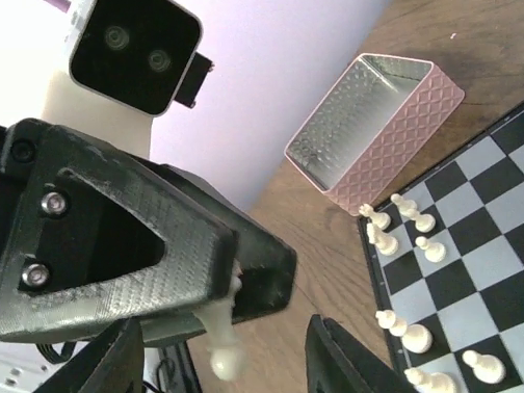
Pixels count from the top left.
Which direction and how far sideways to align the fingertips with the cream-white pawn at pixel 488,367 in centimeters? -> About 15.6 cm right.
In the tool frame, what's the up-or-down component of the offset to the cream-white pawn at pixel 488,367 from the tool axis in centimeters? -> Should be 11.9 cm down.
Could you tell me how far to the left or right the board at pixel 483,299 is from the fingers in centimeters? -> It's 17.3 cm right.
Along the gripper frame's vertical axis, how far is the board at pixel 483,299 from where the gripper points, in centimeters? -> Go 10.4 cm down.
